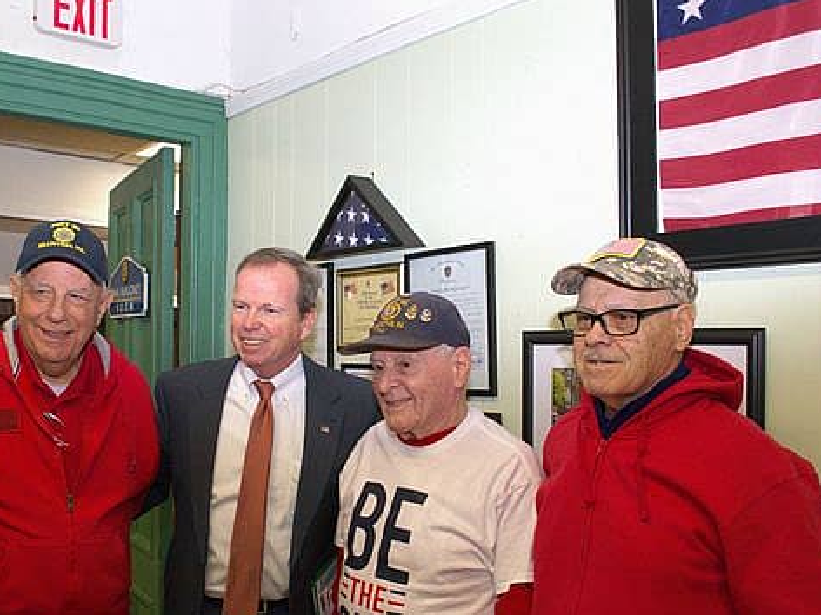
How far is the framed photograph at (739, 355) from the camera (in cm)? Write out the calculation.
Edges: (763, 328), (763, 427)
Actual size ≈ 18.0 cm
Size in pixels = 427 - 328 = 99 px
Focal length ≈ 880 px
Depth = focal length × actual size / size in pixels = 880 × 18.0 / 99 = 160.0 cm
